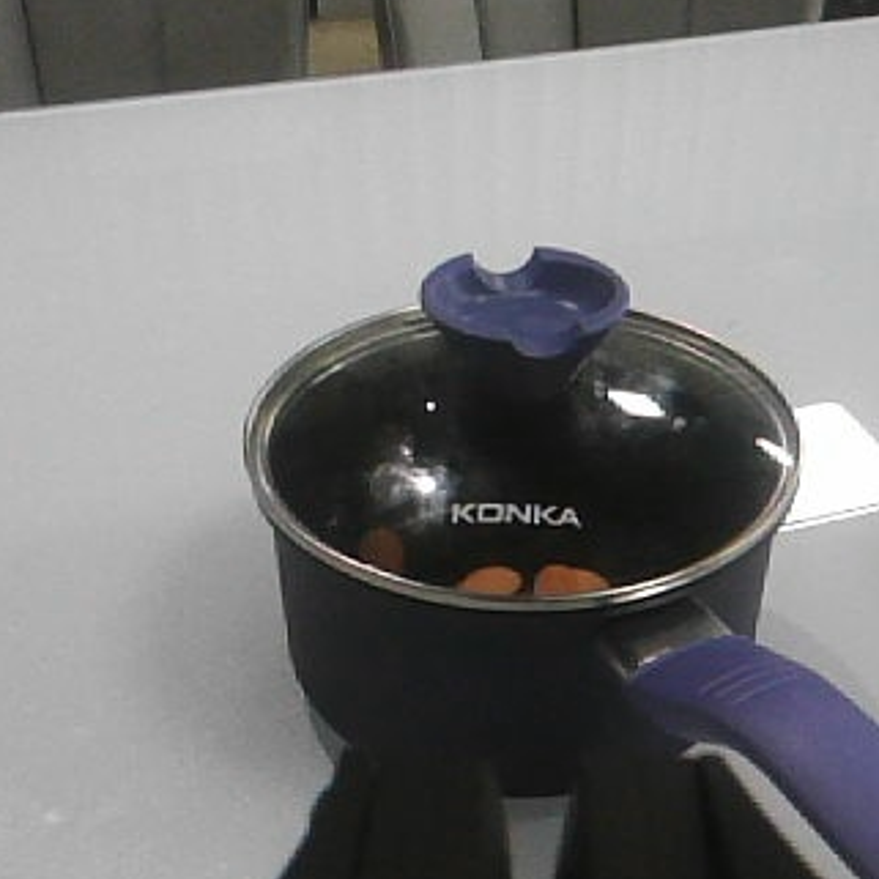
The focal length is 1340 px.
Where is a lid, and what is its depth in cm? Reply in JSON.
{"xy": [568, 401], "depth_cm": 40.5}
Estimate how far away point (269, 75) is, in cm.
127.7
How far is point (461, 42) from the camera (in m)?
1.327
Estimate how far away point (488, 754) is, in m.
0.402
